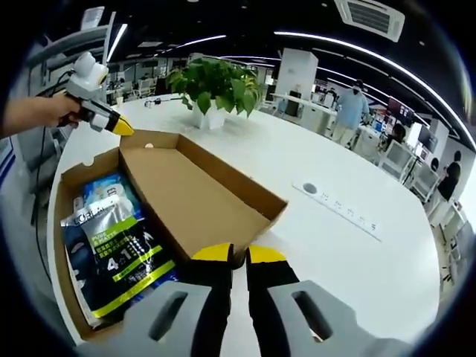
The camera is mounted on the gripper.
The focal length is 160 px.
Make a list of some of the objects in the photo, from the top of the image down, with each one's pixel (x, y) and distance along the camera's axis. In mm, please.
- white pillar: [297, 71]; 4244 mm
- white office chair: [145, 85]; 3890 mm
- green potted plant: [208, 88]; 465 mm

